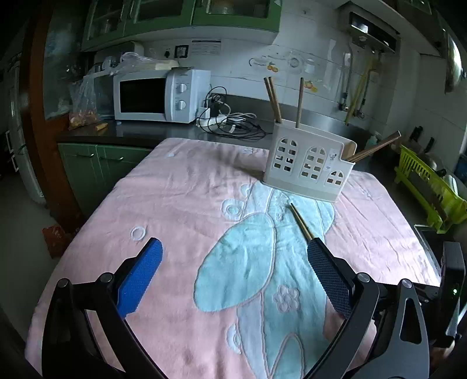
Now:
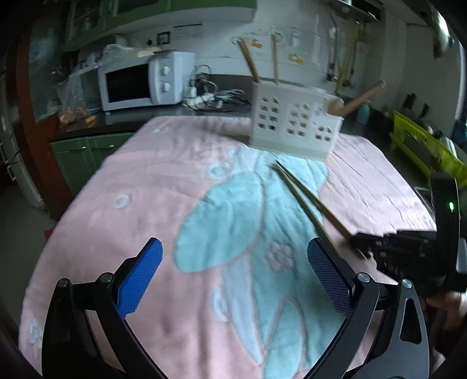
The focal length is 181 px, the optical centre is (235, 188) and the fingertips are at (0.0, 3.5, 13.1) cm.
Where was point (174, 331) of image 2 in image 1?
[195, 361]
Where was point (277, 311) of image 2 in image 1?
[282, 345]
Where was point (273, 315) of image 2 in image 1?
[279, 348]
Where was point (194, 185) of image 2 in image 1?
[211, 225]
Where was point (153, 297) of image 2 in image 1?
[175, 332]
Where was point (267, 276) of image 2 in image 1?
[276, 315]
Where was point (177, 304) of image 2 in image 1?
[198, 338]
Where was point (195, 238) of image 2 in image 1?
[213, 280]
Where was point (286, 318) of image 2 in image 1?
[289, 351]
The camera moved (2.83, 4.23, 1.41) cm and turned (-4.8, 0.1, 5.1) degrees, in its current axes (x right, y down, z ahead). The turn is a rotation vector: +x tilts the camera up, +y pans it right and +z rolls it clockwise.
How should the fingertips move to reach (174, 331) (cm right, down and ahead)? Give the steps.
In image 1: (195, 361)
Lens distortion: too large to triangulate
Depth ≈ 11.7 cm
Right of the camera ≈ -5.5 cm
Down from the camera ≈ 12.9 cm
From the fingertips = (right, down, depth) - fingertips = (-5.5, 12.9, 11.7) - (0.0, 3.5, 13.1) = (-5.5, 9.4, -1.4) cm
Between the fingers? no
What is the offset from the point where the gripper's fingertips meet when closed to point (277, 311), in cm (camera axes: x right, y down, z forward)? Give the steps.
In image 1: (282, 345)
Lens distortion: too large to triangulate
Depth ≈ 14.2 cm
Right of the camera ≈ 4.1 cm
Down from the camera ≈ 12.0 cm
From the fingertips = (right, down, depth) - fingertips = (4.1, 12.0, 14.2) - (0.0, 3.5, 13.1) = (4.1, 8.5, 1.1) cm
Between the fingers? no
